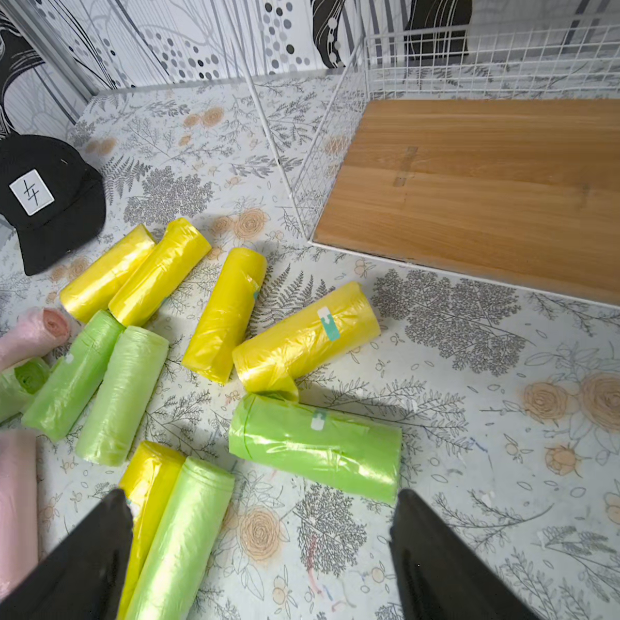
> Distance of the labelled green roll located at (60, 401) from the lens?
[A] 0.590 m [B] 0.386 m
[B]
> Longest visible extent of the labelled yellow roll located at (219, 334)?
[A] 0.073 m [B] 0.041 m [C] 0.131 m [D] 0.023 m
[C]
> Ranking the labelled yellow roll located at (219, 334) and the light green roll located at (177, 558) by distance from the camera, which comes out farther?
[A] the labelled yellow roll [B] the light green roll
[A]
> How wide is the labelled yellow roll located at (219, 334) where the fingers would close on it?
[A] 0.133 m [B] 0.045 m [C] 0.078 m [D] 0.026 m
[B]
